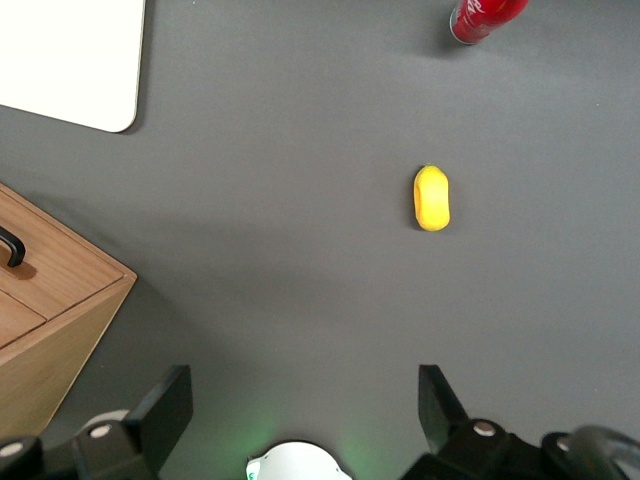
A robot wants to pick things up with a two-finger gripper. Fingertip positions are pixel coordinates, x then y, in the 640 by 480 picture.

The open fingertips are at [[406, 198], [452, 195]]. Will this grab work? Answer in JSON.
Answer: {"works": true}

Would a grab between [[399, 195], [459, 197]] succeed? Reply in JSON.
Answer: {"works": true}

